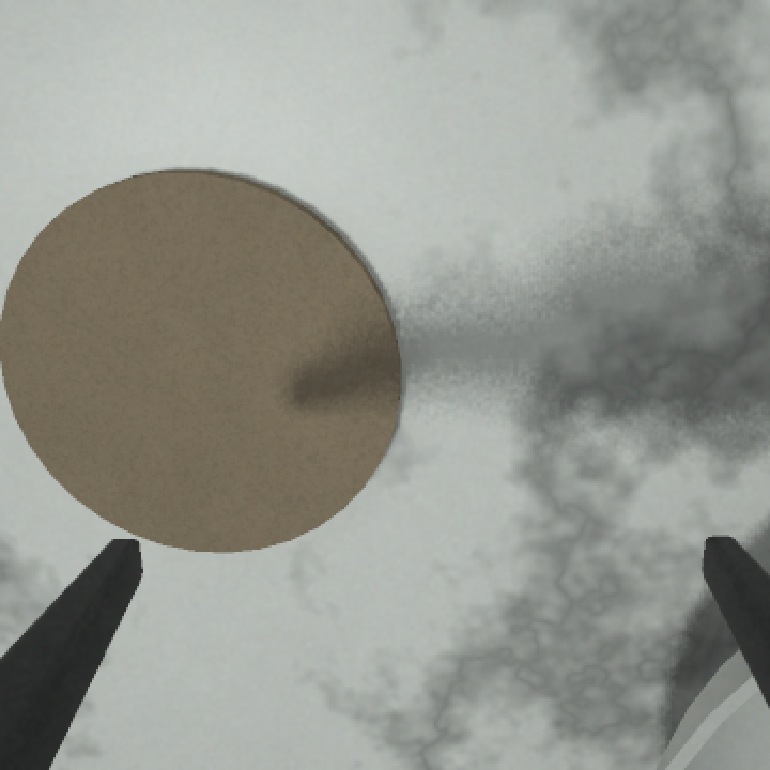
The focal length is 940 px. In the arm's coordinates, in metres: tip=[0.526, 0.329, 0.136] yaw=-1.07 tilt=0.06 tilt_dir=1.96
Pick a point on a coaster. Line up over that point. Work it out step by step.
Coaster: at (199, 360)
Where the gripper would land: (436, 410)
Gap right in the image ≈ -0.050 m
Gap up in the image ≈ 0.013 m
Image right, in the arm's axes = (cos(yaw), sin(yaw)) = (cos(-1.07), sin(-1.07)) = (0.480, -0.877)
Image up, in the arm's axes = (-sin(yaw), cos(yaw)) = (0.877, 0.480)
Move = gap right × image right + gap up × image up = -0.050 × (0.480, -0.877) + 0.013 × (0.877, 0.480) = (-0.013, 0.050) m
Goal = tip + move = (0.526, 0.329) + (-0.013, 0.050) = (0.513, 0.379) m
Length of the move = √((-0.013)² + 0.050²) = 0.052 m
Lined up before the move (within 0.02 m)? 0.052 ≥ 0.02, so no
